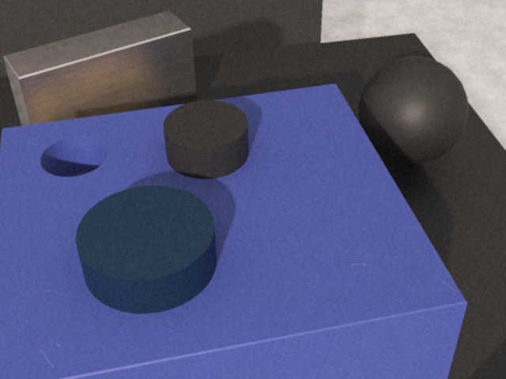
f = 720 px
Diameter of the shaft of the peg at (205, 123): 3.3 centimetres
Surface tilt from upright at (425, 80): 66 degrees
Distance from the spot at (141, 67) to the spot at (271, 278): 19.6 centimetres
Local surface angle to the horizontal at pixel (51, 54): 0 degrees
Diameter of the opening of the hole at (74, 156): 2.7 centimetres
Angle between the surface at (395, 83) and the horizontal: 36 degrees
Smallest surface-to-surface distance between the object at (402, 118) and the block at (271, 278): 3.2 centimetres
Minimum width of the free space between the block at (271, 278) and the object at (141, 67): 6.0 centimetres
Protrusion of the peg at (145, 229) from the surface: 1.5 centimetres
